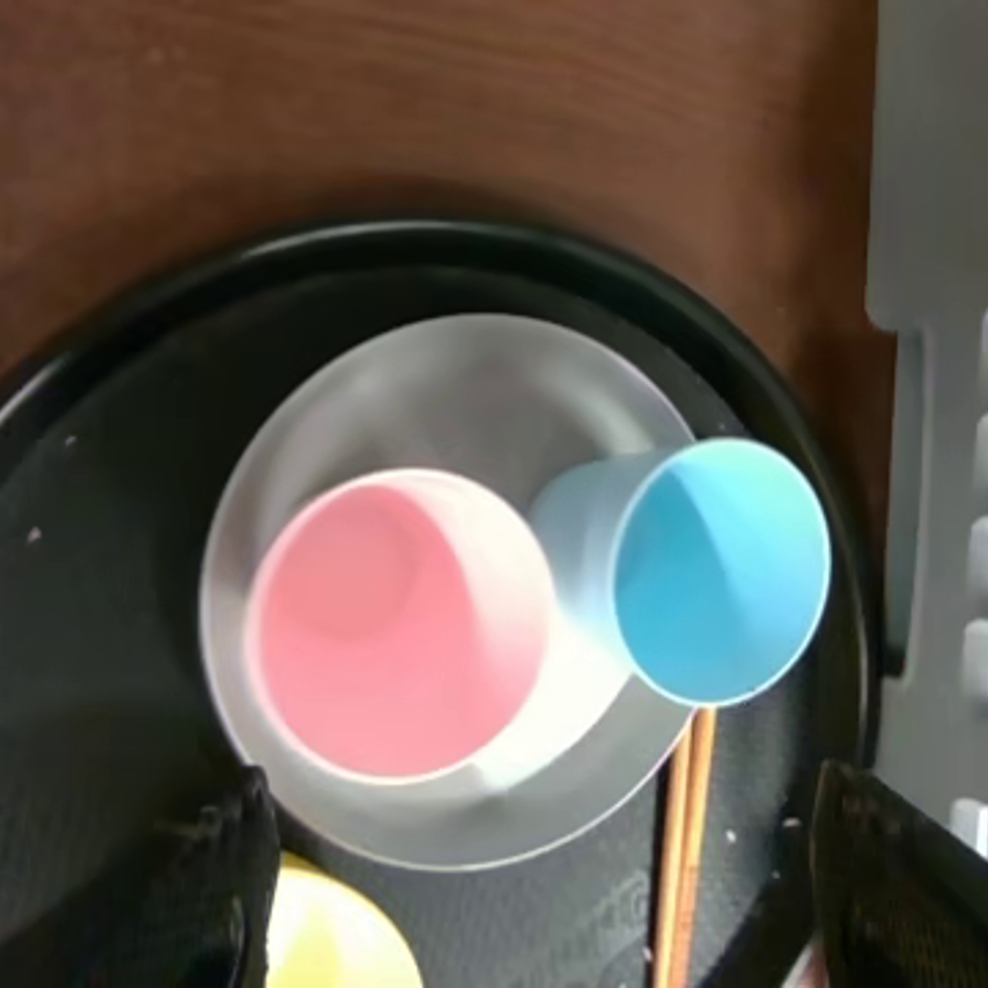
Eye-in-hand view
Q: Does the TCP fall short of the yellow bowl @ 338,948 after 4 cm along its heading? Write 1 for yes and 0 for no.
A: 1
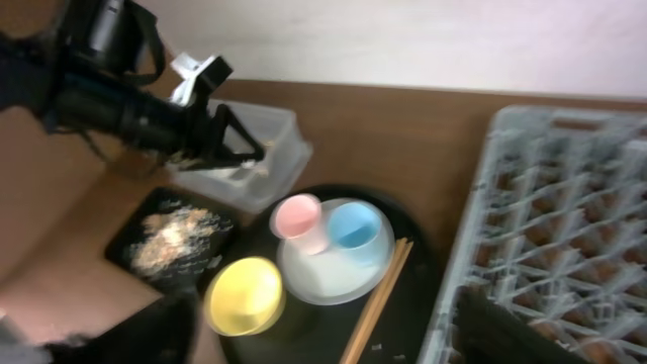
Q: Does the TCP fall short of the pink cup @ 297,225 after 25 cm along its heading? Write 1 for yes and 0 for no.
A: 1
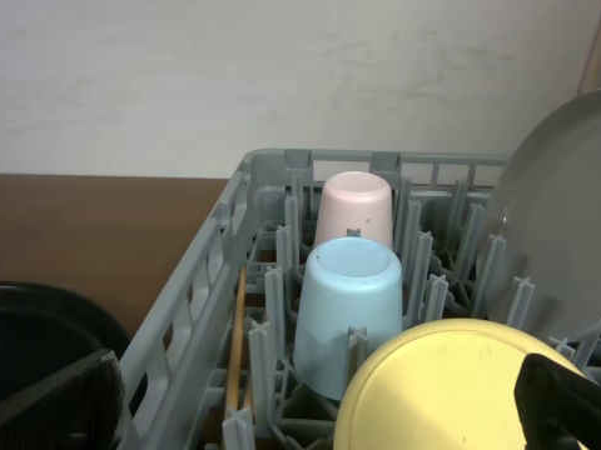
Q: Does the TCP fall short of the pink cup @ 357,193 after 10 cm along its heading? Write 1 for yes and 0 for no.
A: 1
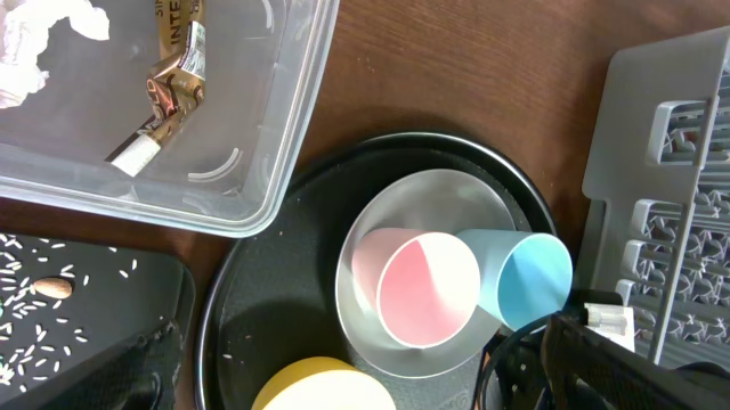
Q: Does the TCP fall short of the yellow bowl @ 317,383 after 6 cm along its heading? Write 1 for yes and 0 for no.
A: 1
